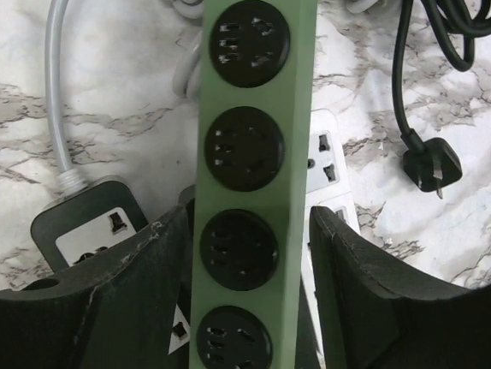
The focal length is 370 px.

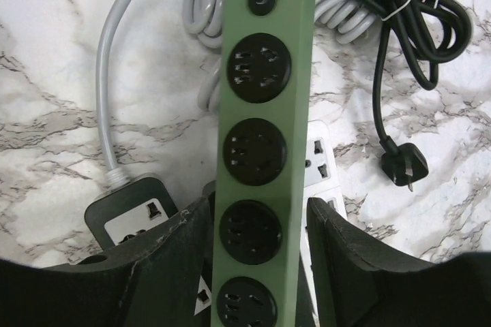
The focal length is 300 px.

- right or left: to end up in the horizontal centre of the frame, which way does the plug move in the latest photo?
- left
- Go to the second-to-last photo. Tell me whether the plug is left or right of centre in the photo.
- right
